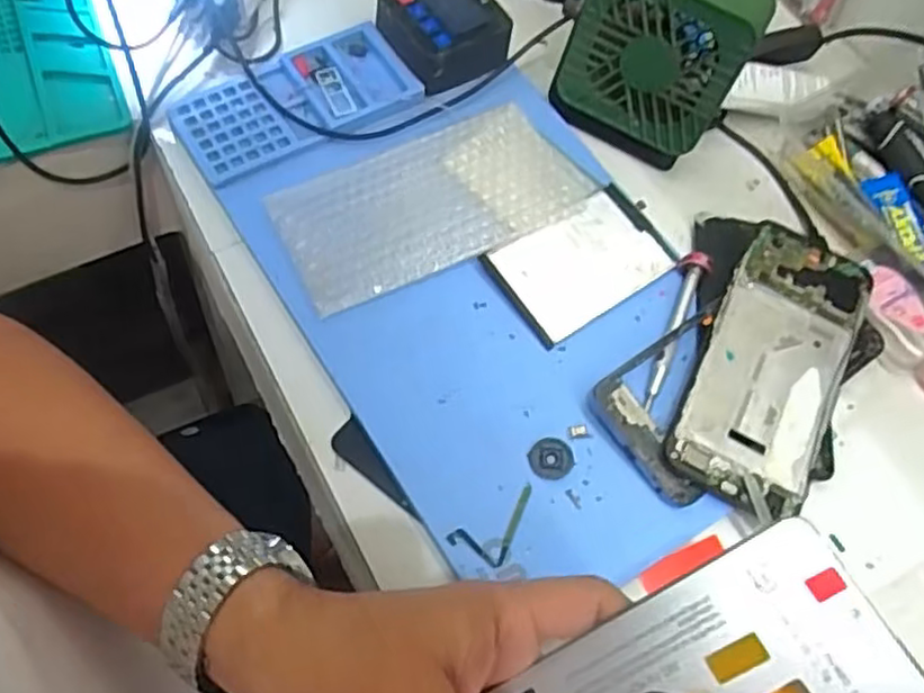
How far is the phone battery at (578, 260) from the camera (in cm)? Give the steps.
Edges: (518, 311), (646, 229)
Physical span parallel to the image plane ≈ 8.9 cm
Apparent span = √((646 − 518)² + (311 − 229)²) = 152 px
Focal length ≈ 760 px
Distance = focal length × physical span / apparent span = 760 × 8.9 / 152 = 44.5 cm
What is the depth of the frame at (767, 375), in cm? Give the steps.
Edges: (828, 247), (727, 502)
Physical span parallel to the image plane ≈ 14.8 cm
Apparent span = √((828 − 727)² + (502 − 247)²) = 274 px
Distance = focal length × physical span / apparent span = 760 × 14.8 / 274 = 41.1 cm
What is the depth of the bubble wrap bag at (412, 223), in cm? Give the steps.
Edges: (291, 265), (561, 152)
Physical span parallel to the image plane ≈ 17.1 cm
Apparent span = √((561 − 291)² + (265 − 152)²) = 293 px
Distance = focal length × physical span / apparent span = 760 × 17.1 / 293 = 44.4 cm
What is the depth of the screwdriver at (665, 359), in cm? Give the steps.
Edges: (701, 252), (648, 412)
Physical span parallel to the image plane ≈ 9.4 cm
Apparent span = √((701 − 648)² + (412 − 252)²) = 169 px
Distance = focal length × physical span / apparent span = 760 × 9.4 / 169 = 42.3 cm
